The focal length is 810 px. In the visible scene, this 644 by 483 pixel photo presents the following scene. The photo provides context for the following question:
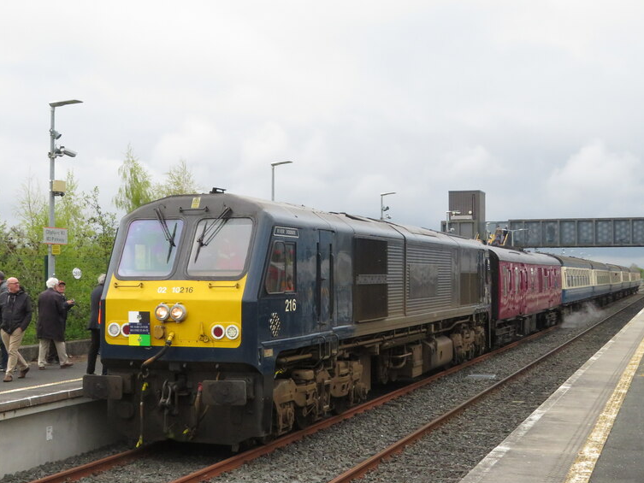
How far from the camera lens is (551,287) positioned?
32.1 m

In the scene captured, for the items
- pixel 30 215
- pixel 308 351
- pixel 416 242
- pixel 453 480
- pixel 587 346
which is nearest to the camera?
pixel 453 480

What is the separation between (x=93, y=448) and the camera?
10063 millimetres

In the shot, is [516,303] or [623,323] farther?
[623,323]

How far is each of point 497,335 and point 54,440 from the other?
15.3m

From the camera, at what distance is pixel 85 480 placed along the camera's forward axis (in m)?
8.27

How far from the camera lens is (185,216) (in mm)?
9507

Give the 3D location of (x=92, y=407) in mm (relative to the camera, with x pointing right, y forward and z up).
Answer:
(-2868, 10036, -2076)

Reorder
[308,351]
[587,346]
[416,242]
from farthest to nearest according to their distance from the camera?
1. [587,346]
2. [416,242]
3. [308,351]

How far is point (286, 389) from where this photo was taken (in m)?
9.36

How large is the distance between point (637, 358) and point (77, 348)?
12.6 meters

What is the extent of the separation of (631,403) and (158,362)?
7.12 m

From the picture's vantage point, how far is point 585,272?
4386cm

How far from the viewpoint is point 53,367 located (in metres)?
15.0

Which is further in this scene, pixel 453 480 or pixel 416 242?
pixel 416 242

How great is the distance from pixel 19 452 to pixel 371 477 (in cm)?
389

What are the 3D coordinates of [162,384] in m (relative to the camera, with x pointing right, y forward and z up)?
(-1.79, 9.01, -1.60)

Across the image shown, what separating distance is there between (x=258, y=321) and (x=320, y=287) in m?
1.79

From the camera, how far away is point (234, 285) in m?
8.78

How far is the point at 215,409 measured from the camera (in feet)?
28.9

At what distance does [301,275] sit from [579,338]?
62.6ft

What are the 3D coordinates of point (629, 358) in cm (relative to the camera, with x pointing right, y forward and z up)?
(703, 1872, -268)

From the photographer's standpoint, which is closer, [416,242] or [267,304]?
[267,304]
